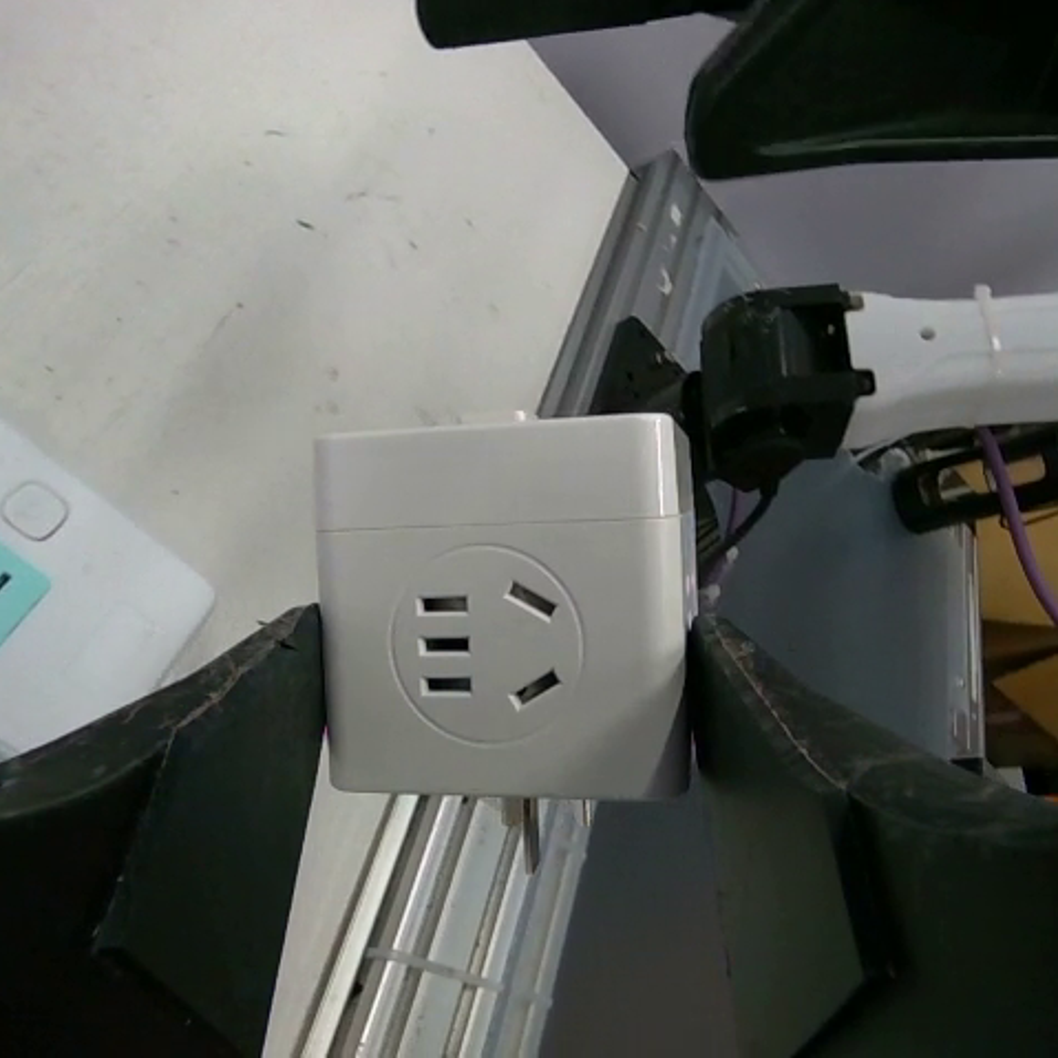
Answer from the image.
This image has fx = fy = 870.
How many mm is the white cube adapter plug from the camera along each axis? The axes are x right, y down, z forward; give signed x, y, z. (-5, 5, 133)
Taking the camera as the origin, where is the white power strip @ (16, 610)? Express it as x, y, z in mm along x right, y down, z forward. (-150, 21, 245)
